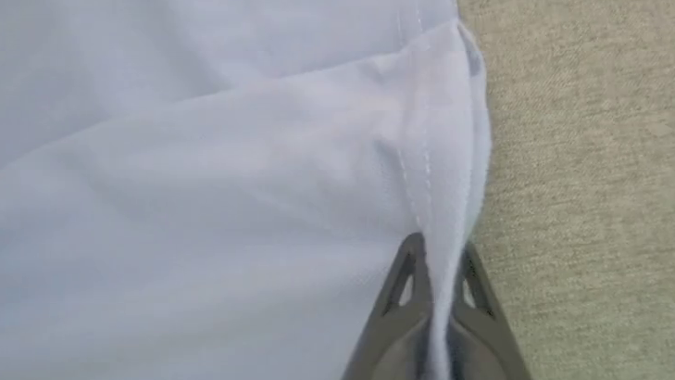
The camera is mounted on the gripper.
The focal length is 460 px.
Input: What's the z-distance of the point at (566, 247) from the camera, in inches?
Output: approximately 4.4 inches
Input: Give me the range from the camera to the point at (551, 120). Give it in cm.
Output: approximately 12.3 centimetres
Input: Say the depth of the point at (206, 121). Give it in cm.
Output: approximately 15.7 centimetres
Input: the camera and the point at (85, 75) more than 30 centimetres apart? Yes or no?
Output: no
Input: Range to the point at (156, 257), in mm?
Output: approximately 157 millimetres
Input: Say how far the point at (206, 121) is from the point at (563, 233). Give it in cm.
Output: approximately 11.5 centimetres
